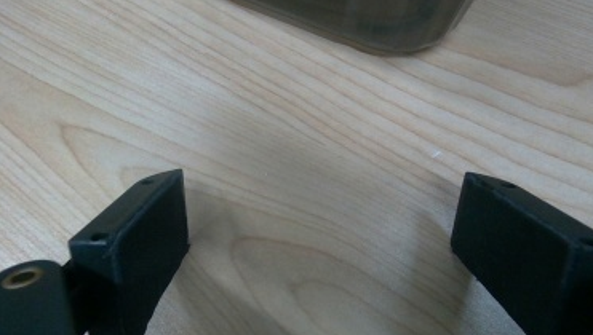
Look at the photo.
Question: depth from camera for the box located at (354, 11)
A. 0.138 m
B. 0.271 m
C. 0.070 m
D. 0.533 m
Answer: A.

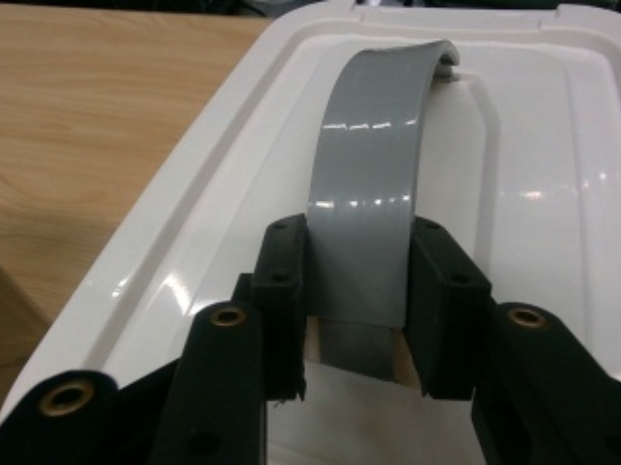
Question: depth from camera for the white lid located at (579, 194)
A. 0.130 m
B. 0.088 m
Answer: A.

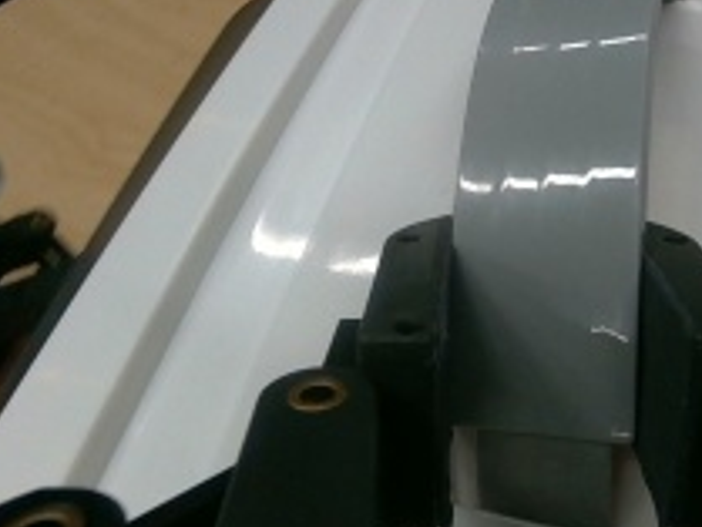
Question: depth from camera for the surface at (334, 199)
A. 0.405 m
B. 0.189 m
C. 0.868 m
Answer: B.

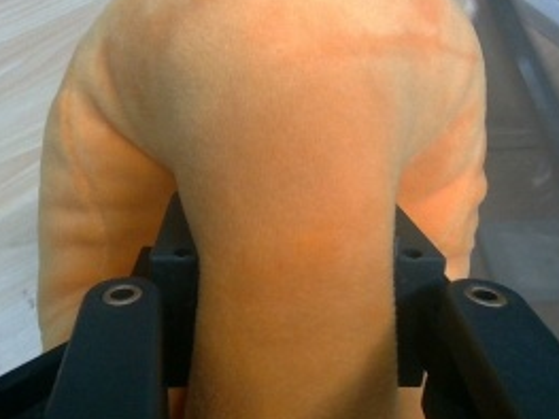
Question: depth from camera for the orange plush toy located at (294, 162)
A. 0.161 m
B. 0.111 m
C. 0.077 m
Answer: C.

